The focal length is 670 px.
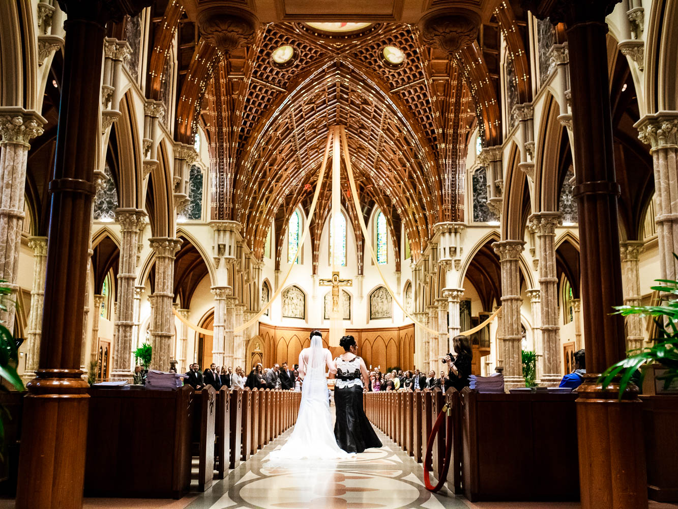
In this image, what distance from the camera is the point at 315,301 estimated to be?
126ft

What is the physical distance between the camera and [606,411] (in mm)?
4239

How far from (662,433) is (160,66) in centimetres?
1195

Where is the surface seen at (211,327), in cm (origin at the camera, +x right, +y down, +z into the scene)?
(-654, 375, 3444)

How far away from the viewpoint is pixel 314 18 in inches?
316

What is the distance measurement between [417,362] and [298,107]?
1281cm

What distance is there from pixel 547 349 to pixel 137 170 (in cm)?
869

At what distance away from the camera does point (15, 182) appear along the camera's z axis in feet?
29.3

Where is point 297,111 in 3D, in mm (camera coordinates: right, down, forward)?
(-1714, -5858, 27547)

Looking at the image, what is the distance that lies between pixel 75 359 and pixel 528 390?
3.88 meters

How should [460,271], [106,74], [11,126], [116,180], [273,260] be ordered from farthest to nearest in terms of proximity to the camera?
1. [273,260]
2. [460,271]
3. [116,180]
4. [106,74]
5. [11,126]

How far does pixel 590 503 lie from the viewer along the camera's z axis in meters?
4.21

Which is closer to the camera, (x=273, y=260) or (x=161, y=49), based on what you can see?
(x=161, y=49)

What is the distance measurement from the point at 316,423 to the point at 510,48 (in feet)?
30.9

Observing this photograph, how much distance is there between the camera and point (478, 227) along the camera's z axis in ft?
76.8

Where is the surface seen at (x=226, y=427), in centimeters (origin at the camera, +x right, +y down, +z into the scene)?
(-121, 186, 723)

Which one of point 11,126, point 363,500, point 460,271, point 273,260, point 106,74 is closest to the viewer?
point 363,500

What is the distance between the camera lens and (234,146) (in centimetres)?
2308

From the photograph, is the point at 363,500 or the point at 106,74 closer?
the point at 363,500

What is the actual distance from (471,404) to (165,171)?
37.2 feet

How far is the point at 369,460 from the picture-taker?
8418mm

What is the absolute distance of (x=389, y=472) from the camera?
736 cm

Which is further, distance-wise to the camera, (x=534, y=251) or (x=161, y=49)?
(x=534, y=251)
